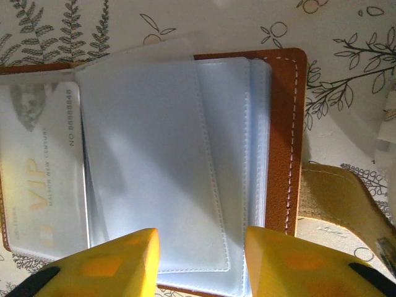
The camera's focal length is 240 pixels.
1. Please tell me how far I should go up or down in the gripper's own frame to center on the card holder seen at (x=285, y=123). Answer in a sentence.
According to the wrist camera, the card holder seen at (x=285, y=123) sits relative to the claw's center line at 1.7 inches up.
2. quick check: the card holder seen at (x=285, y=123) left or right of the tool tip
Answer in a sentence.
To center on the card holder seen at (x=285, y=123), the arm must translate right.
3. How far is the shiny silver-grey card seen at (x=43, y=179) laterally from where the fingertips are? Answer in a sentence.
Relative to the jaws, the side-to-side position of the shiny silver-grey card seen at (x=43, y=179) is 3.1 inches left.
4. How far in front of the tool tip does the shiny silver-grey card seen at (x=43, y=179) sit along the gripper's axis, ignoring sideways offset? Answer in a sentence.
Depth-wise, along the approach, the shiny silver-grey card seen at (x=43, y=179) lies in front of the fingers by 1.2 inches.
